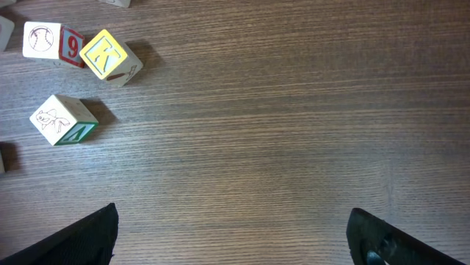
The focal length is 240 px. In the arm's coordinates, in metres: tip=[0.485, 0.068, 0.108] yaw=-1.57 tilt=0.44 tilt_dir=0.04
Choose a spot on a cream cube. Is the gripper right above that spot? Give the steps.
Cream cube: at (53, 43)
Going straight down, the gripper lands at: (235, 172)
Offset right in the picture ≈ -0.147 m
Offset up in the picture ≈ 0.106 m
Picture right, in the arm's axes = (cos(yaw), sin(yaw)) = (cos(-1.57), sin(-1.57)) = (0.001, -1.000)
Picture up, in the arm's axes = (-sin(yaw), cos(yaw)) = (1.000, 0.001)
Move = offset right * picture right + offset up * picture up = -0.147 * (0.001, -1.000) + 0.106 * (1.000, 0.001) = (0.106, 0.147) m
Target = tip + move = (0.485, 0.068) + (0.106, 0.147) = (0.591, 0.215) m
Length of the move = sqrt(0.106^2 + 0.147^2) = 0.181 m
Lined up (within 0.02 m)? 0.181 >= 0.02, so no
